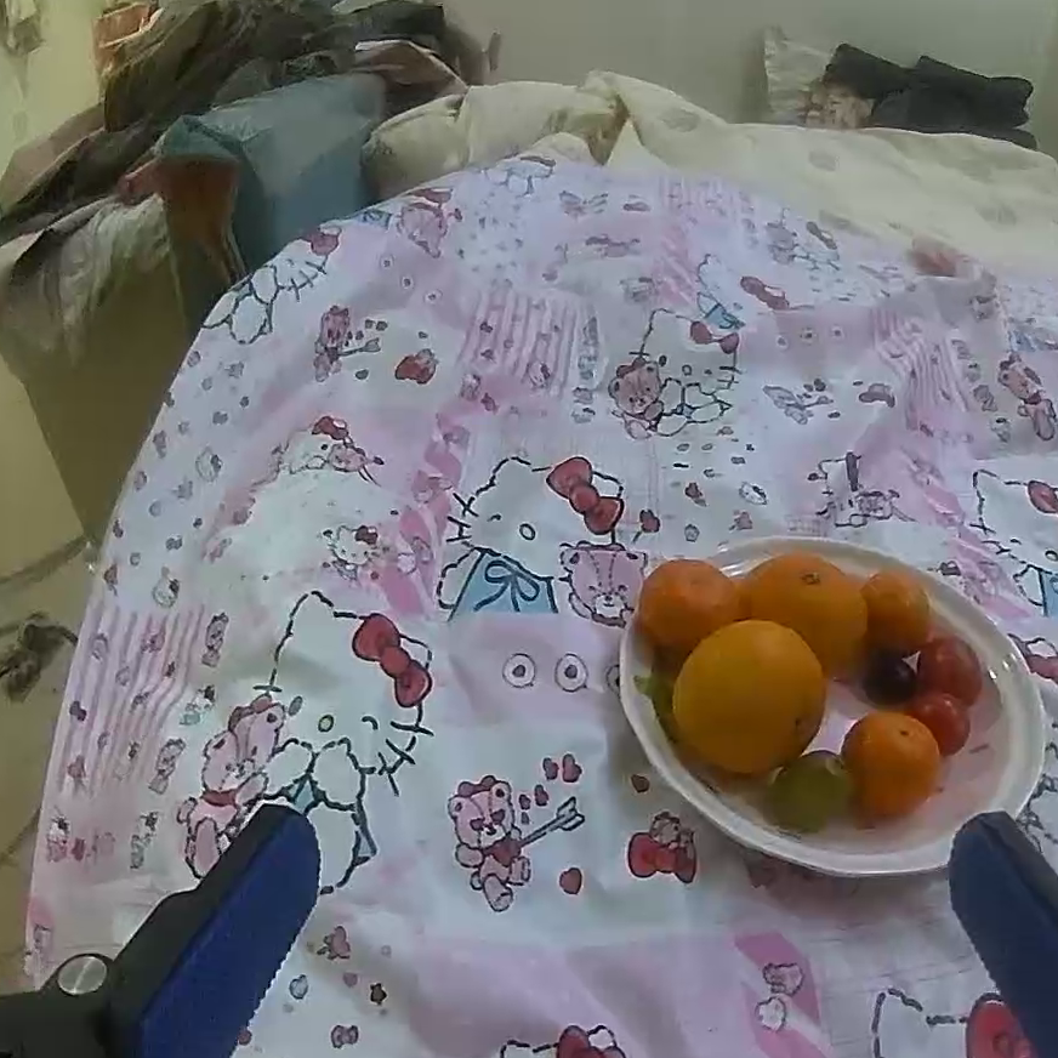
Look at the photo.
With the pink cartoon-cat cloth at pixel [507, 989] as the reference, the dark grape lies to the right in the picture.
Which way the white plate at pixel [877, 864] moves to reach the pink cartoon-cat cloth at pixel [507, 989], left or right in the image: left.
Moving the pink cartoon-cat cloth at pixel [507, 989] over to the green fruit at pixel [807, 791] requires a horizontal shift in the frame to the right.
